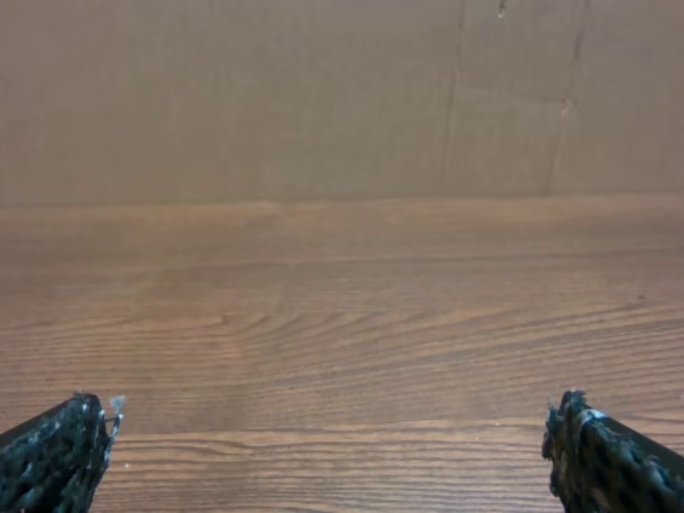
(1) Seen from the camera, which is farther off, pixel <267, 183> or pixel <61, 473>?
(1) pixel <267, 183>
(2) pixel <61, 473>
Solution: (1)
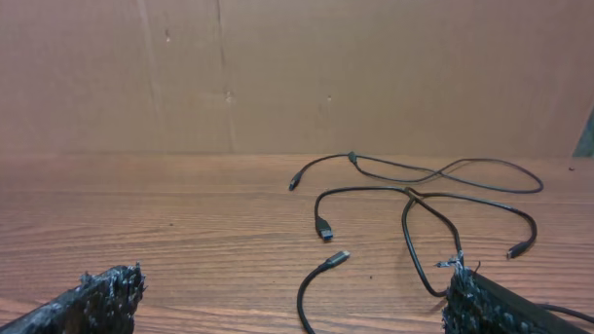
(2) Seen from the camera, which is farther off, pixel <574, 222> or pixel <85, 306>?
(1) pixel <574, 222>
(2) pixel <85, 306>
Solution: (1)
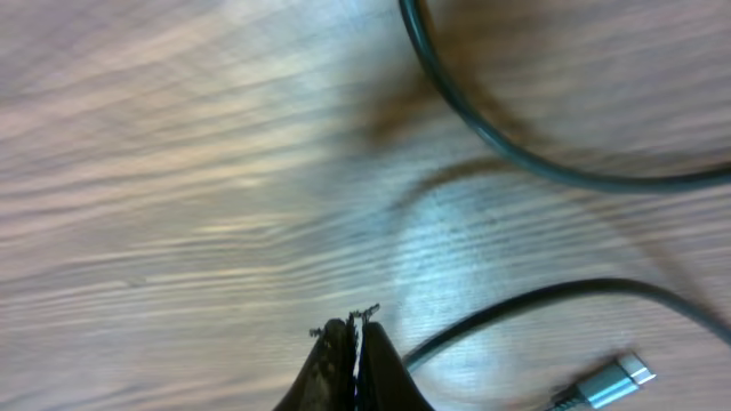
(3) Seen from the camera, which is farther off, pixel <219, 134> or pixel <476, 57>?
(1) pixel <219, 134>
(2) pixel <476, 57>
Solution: (1)
